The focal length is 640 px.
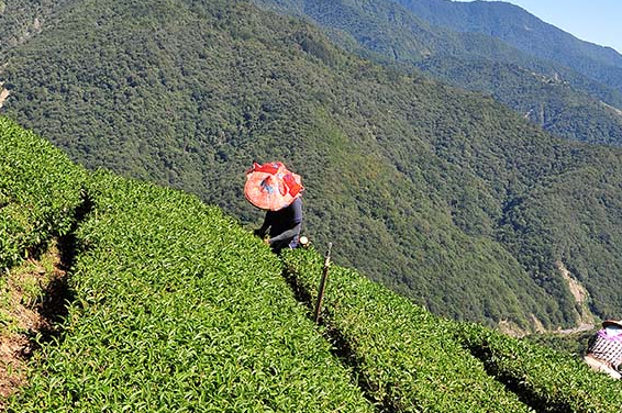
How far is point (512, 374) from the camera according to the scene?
36.6ft

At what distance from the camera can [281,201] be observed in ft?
38.9

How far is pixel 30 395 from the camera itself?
4067 mm

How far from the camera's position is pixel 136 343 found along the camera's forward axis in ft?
16.3

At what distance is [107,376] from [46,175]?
5.26 metres

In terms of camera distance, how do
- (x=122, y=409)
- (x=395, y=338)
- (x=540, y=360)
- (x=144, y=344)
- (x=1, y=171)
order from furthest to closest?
(x=540, y=360) > (x=395, y=338) > (x=1, y=171) > (x=144, y=344) > (x=122, y=409)

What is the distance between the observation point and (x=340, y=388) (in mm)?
6506

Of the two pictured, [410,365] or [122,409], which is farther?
[410,365]

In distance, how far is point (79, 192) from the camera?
10140mm

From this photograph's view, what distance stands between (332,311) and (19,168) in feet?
16.3

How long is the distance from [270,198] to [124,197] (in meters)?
2.68

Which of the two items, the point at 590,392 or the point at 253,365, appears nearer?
the point at 253,365

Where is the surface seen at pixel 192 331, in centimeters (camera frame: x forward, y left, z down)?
(565, 105, 110)

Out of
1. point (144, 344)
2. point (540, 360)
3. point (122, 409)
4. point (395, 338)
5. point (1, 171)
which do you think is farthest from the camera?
point (540, 360)

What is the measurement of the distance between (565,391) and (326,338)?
3.85m

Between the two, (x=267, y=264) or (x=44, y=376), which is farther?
(x=267, y=264)

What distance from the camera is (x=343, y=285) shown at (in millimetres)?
11520

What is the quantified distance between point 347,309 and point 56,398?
256 inches

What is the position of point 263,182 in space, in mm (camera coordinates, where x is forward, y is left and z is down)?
(11796, 901, -444)

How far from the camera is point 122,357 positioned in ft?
15.4

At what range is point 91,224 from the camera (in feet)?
27.8

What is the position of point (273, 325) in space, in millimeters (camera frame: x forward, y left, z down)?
(7197, 434, 1335)

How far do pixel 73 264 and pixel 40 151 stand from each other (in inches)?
118
